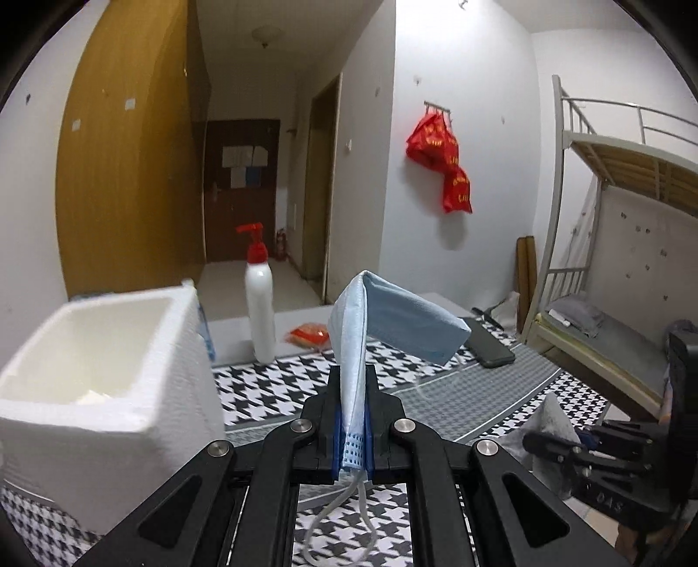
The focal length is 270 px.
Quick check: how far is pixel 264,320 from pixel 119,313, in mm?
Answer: 200mm
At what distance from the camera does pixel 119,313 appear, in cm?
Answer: 18cm
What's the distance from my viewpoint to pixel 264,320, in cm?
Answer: 36cm
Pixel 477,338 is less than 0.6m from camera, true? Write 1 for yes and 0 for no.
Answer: 1
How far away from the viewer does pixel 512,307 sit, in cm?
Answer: 193cm
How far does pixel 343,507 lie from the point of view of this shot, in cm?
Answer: 19cm
